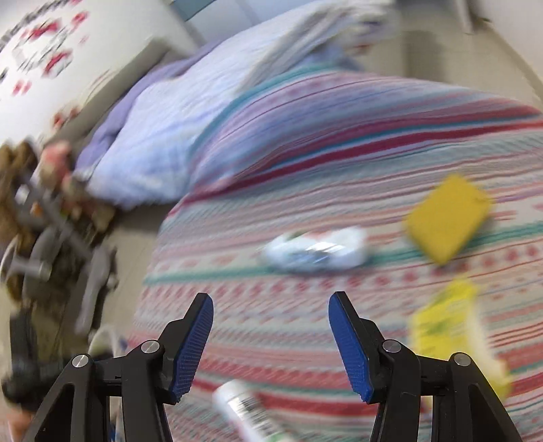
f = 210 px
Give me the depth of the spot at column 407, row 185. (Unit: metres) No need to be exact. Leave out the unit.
0.23
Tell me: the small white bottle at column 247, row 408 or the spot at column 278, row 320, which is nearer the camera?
small white bottle at column 247, row 408
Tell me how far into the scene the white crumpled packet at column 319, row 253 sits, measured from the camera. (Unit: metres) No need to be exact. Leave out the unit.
0.22
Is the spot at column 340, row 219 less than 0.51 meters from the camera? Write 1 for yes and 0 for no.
1
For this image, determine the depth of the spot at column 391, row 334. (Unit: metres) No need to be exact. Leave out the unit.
0.16
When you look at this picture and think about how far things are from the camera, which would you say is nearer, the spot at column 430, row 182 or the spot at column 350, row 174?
spot at column 430, row 182
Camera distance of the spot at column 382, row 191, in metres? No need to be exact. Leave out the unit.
0.24
